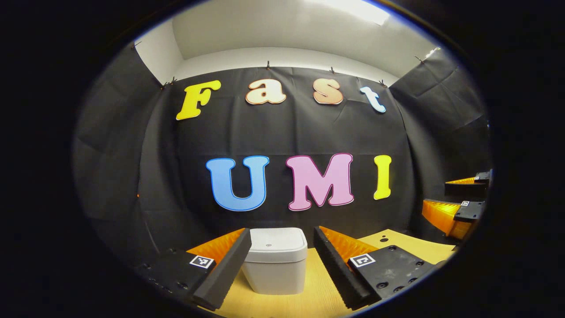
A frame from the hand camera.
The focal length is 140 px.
Along the camera's viewing axis, the spot at (173, 94) is 724 millimetres out.
Ranking the spot at (355, 66) and the spot at (376, 191) by depth, the farther comes out as the spot at (355, 66).
The spot at (291, 130) lies at roughly 717 millimetres from the camera.
The distance from the camera to the spot at (359, 160) comes out to 706 millimetres.
The depth of the spot at (240, 221) is 681 millimetres.
distance from the spot at (399, 175) to the spot at (376, 191) is roughly 243 millimetres
A string stretched from the spot at (355, 66) to the spot at (359, 160) would measure 975 millimetres.
